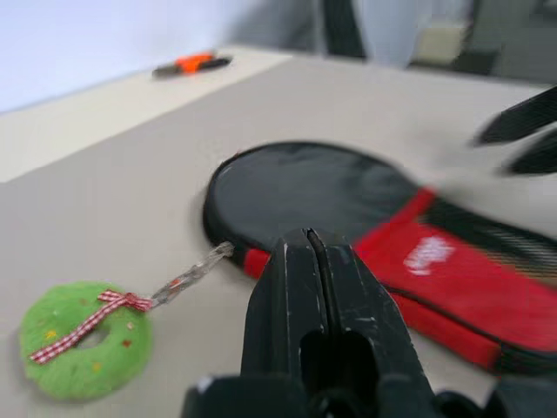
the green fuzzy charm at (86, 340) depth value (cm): 19.4
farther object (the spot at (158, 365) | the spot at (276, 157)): spot at (276, 157)
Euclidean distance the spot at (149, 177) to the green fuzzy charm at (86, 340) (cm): 19.4
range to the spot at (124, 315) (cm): 20.2
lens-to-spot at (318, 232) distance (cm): 8.6
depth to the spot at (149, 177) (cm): 35.2
